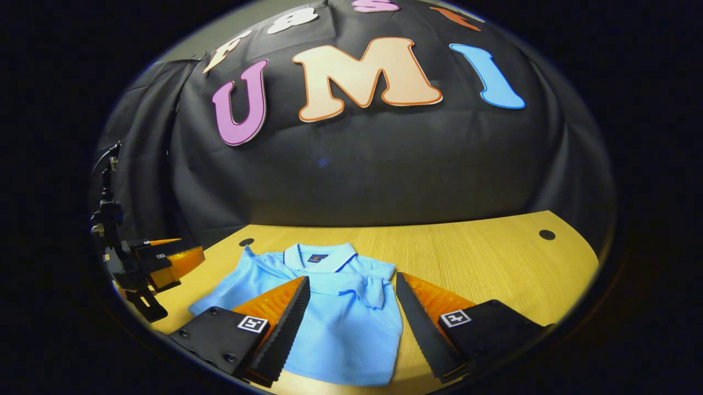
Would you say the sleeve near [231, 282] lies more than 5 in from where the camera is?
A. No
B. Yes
B. Yes
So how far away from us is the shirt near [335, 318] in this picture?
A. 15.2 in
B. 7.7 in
B. 7.7 in
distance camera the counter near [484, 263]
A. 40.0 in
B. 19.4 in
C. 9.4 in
C. 9.4 in
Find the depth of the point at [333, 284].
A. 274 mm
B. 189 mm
A. 274 mm
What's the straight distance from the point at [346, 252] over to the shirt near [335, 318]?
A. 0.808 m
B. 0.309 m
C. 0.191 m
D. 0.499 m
C. 0.191 m
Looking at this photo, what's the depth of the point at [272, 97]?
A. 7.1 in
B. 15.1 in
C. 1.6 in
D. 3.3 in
B. 15.1 in
